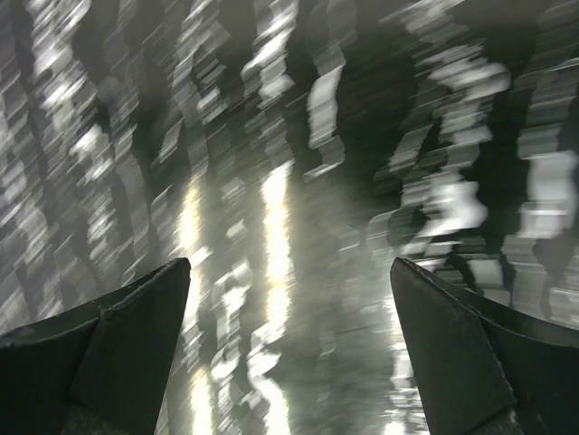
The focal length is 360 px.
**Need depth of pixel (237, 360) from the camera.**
31.8 cm

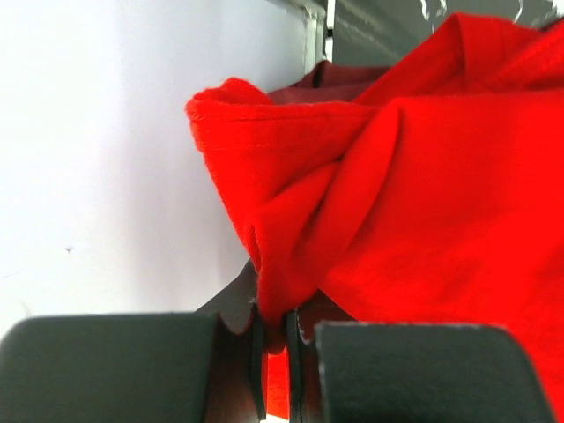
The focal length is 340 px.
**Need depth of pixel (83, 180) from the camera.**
16.6 cm

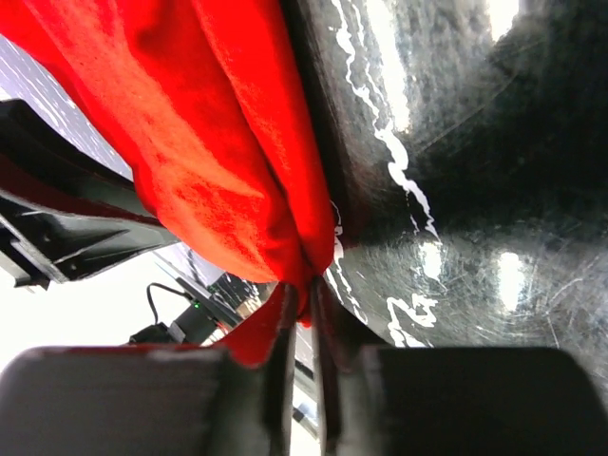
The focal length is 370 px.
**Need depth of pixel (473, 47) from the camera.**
6.1 cm

